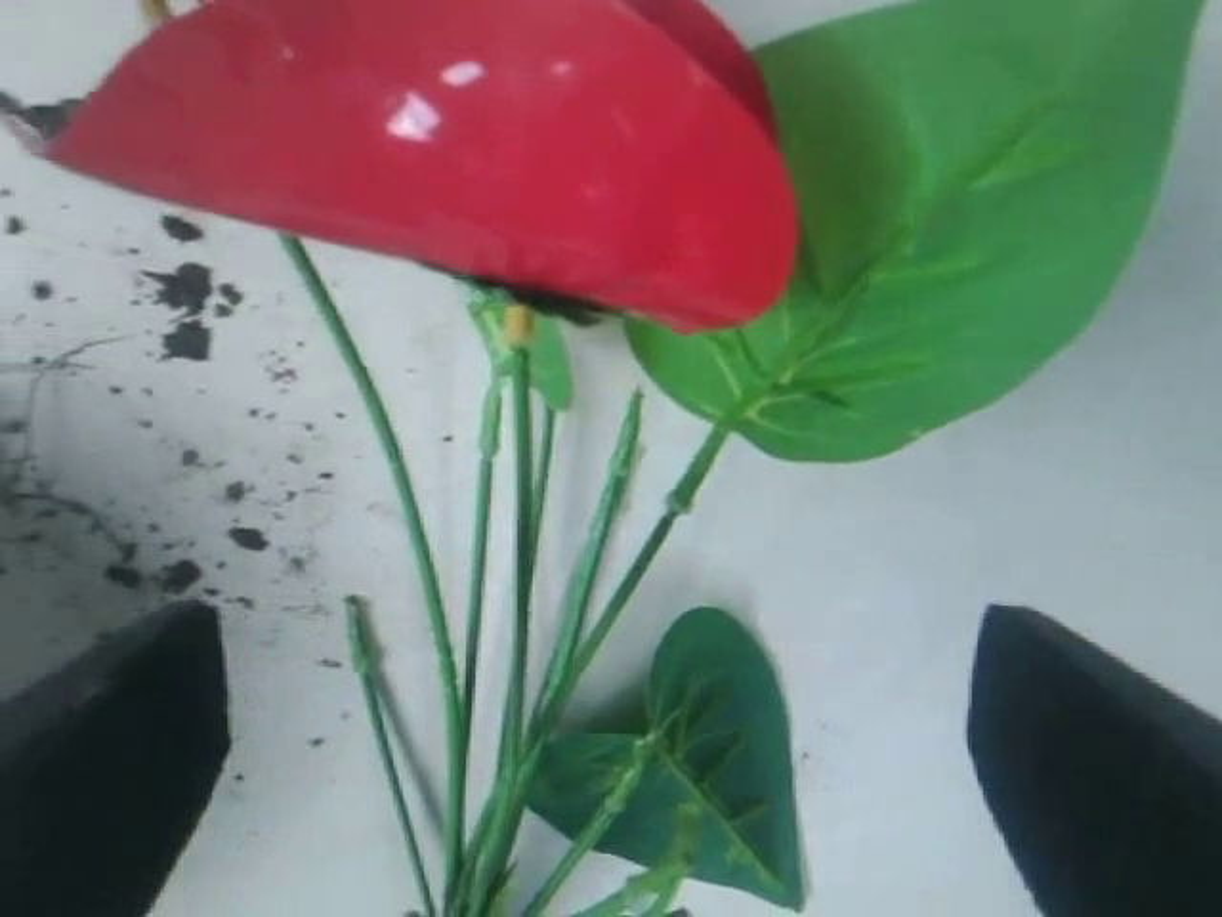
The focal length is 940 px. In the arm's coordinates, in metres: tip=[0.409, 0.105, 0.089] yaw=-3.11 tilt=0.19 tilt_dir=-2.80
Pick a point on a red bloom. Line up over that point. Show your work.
Red bloom: pixel (461, 155)
Where the gripper would land: (516, 415)
Offset right in the picture ~ -0.016 m
Offset up in the picture ~ 0.063 m
Picture right, in the arm's axes = (cos(yaw), sin(yaw)) = (cos(-3.11), sin(-3.11)) = (-1.000, -0.032)
Picture up, in the arm's axes = (-sin(yaw), cos(yaw)) = (0.032, -1.000)
Move = offset right * picture right + offset up * picture up = -0.016 * (-1.000, -0.032) + 0.063 * (0.032, -1.000) = (0.018, -0.062) m
New position = tip + move = (0.409, 0.105) + (0.018, -0.062) = (0.427, 0.043) m
Length of the move = sqrt(0.018**2 + (-0.062)**2) = 0.065 m
Lined up before moving (within 0.02 m)? 0.065 >= 0.02, so no
